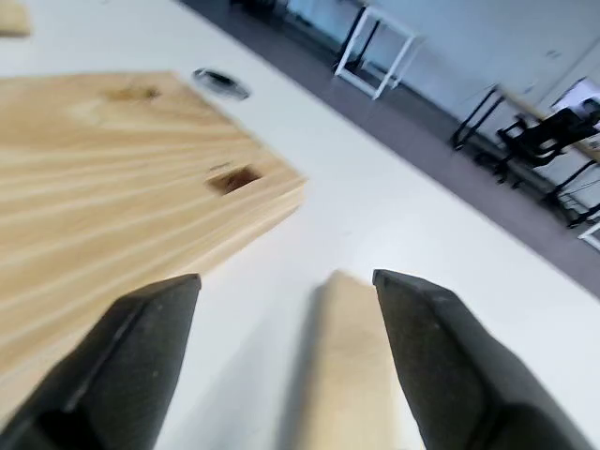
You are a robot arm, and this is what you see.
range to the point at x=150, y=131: 0.19 m
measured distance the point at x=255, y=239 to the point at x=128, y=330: 0.13 m
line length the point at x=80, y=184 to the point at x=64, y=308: 0.07 m
